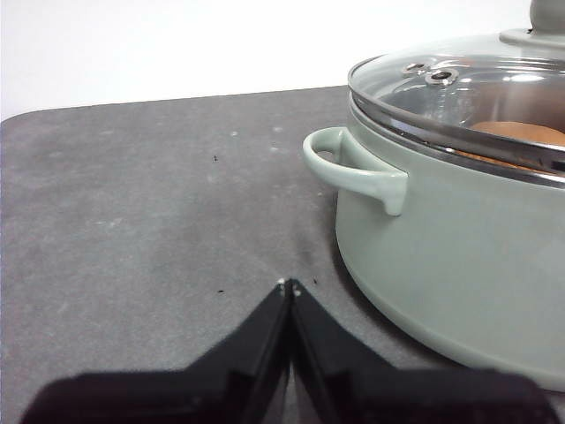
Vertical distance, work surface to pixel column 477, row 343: 4.4 cm.
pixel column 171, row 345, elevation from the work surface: 0.0 cm.
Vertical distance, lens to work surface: 21.7 cm.
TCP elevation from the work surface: 12.2 cm.
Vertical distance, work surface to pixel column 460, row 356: 2.9 cm.
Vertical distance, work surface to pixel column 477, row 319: 6.0 cm.
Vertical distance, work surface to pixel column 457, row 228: 10.5 cm.
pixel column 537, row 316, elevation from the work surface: 7.3 cm.
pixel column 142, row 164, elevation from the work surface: 0.0 cm.
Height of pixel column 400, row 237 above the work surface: 8.6 cm.
